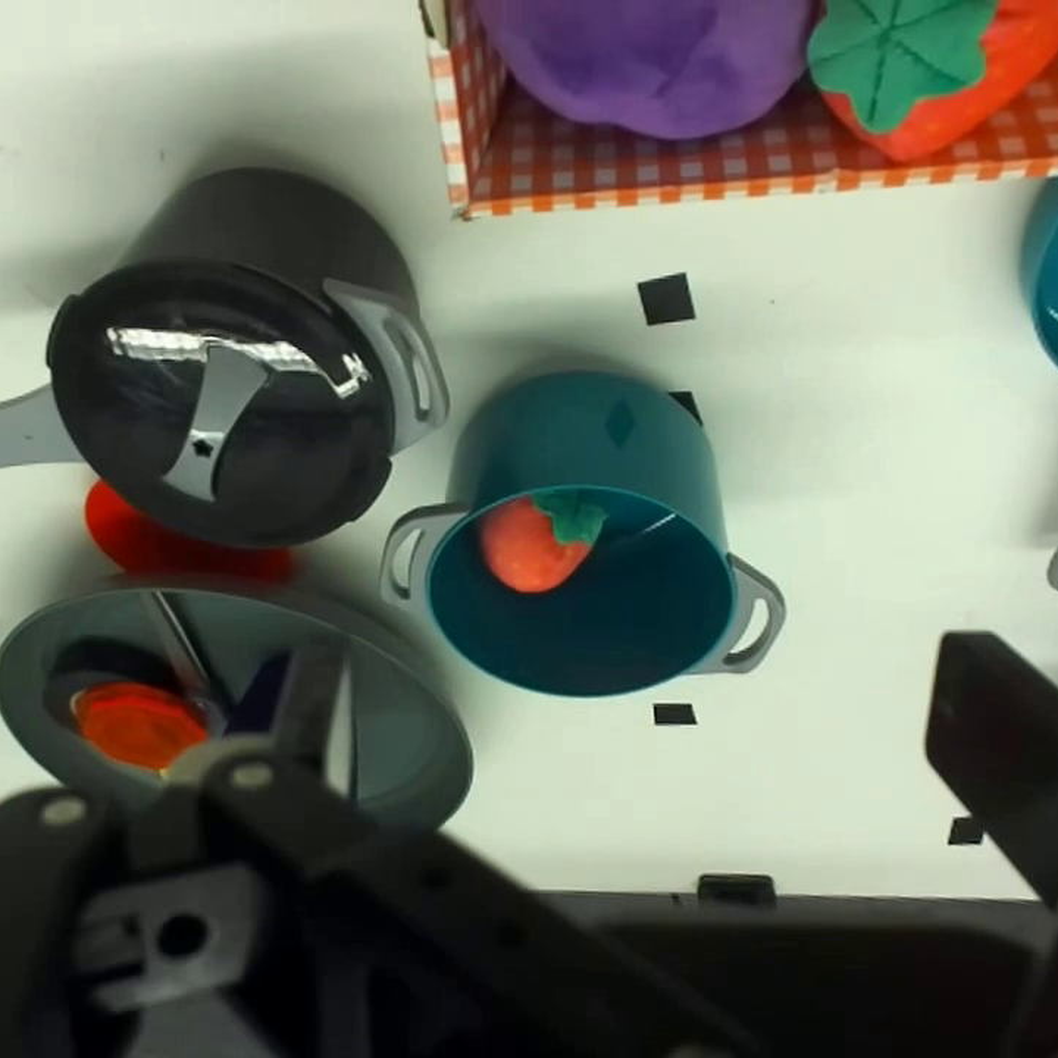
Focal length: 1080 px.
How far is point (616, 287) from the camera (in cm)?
39.9
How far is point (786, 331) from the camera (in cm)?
40.3
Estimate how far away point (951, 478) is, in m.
0.44
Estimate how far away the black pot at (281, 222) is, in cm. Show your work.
Real span ≈ 11.0 cm
Edge pixels: (97, 282), (325, 534)
Span in the image = √((325 - 97)² + (534 - 282)²) = 340 px
Depth = focal length × real span / span in the image = 1080 × 11.0 / 340 = 34.9 cm
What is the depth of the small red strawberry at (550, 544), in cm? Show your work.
Real span ≈ 4.7 cm
Edge pixels: (478, 544), (595, 544)
Span in the image = 595 - 478 = 117 px
Depth = focal length × real span / span in the image = 1080 × 4.7 / 117 = 43.4 cm
